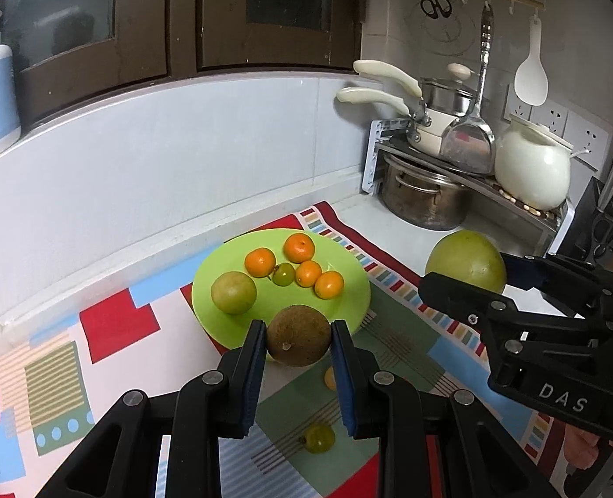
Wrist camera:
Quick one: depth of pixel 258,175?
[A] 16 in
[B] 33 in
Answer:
A
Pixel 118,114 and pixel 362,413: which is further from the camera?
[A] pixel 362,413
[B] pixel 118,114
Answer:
B
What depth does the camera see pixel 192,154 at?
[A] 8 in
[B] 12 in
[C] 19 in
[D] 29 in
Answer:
B
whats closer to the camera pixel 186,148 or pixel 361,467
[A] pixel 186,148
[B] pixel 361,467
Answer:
B
